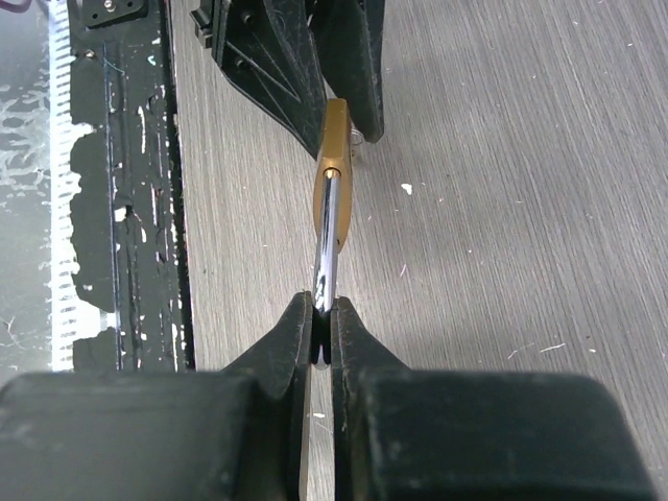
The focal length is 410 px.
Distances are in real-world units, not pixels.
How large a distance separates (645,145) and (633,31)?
92 mm

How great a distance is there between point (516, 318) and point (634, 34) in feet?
0.77

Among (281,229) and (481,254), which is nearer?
(481,254)

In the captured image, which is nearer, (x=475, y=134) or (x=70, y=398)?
(x=70, y=398)

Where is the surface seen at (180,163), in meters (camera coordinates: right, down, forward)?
(-0.135, -0.083, 0.372)

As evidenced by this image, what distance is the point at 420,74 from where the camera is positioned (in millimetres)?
336

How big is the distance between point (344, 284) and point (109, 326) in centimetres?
20.7

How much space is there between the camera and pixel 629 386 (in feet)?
0.87

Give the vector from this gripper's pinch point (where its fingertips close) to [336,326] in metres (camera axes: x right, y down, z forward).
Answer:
(0.004, 0.002, -0.038)

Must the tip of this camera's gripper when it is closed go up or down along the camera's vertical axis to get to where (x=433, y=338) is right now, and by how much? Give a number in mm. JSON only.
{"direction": "down", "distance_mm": 42}

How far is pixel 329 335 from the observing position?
125mm

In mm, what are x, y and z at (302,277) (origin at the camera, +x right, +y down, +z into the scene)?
(-21, 17, 325)

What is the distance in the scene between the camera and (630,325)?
0.27 m

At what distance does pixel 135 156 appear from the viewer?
1.244 ft

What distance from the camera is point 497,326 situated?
288 mm

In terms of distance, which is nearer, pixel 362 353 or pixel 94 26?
pixel 362 353

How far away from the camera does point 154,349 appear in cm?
33.9

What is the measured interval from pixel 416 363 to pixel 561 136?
200mm

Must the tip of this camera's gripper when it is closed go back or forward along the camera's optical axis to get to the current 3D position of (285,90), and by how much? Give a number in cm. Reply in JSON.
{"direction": "forward", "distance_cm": 6.0}

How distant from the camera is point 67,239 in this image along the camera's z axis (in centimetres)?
37.5

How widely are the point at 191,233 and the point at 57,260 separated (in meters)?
0.13

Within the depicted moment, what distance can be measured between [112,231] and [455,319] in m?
0.30

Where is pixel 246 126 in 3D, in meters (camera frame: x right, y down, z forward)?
(-0.072, -0.113, 0.361)

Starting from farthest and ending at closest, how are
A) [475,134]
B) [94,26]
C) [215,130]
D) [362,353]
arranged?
[94,26], [215,130], [475,134], [362,353]

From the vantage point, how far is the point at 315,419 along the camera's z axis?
30.2cm

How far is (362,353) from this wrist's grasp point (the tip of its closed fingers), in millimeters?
59

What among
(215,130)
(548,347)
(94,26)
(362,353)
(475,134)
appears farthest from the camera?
(94,26)
